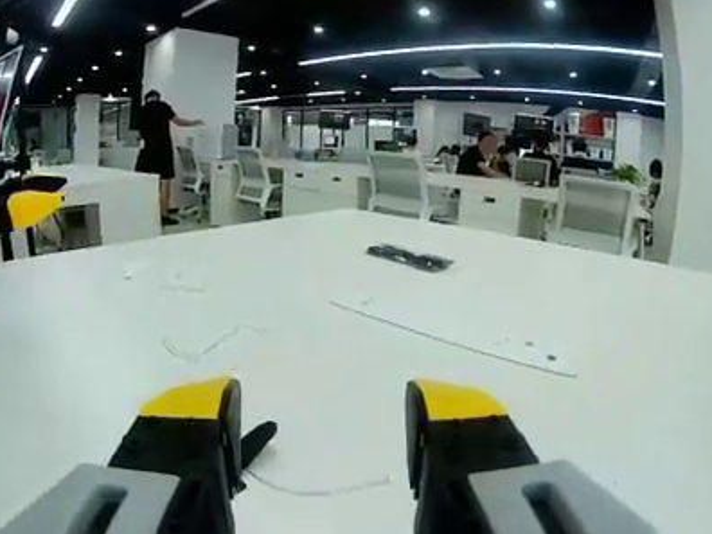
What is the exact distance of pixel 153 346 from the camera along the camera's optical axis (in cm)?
33.0

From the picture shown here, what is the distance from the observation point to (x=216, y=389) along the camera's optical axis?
0.10 m

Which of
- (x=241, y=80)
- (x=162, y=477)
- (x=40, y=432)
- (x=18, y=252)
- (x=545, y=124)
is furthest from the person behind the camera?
(x=241, y=80)

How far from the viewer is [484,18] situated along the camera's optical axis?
3622 millimetres

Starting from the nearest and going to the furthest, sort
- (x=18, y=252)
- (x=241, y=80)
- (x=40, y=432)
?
1. (x=40, y=432)
2. (x=18, y=252)
3. (x=241, y=80)

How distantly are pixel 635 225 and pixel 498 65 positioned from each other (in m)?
3.93

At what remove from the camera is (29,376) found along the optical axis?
0.23 m

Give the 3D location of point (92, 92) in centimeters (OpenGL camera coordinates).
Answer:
(-411.1, 264.2, -442.9)

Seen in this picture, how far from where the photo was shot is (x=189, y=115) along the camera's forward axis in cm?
417.0

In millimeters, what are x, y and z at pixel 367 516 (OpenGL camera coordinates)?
(10, -146, -186)

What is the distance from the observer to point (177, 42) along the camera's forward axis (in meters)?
3.78

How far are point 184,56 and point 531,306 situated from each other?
4.98 metres

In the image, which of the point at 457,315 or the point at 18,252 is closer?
the point at 457,315

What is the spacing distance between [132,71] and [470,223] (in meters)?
5.34

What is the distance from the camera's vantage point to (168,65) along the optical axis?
12.684 ft

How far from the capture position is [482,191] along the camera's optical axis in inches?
87.93

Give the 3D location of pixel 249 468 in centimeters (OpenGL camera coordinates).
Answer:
(-6.4, -13.1, -21.2)

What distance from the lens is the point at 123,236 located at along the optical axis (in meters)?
1.86

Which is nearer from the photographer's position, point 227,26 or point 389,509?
point 389,509

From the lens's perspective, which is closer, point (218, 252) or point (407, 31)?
point (218, 252)

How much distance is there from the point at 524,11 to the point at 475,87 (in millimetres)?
1593

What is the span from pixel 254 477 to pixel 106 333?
239mm

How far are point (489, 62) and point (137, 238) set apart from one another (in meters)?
4.99
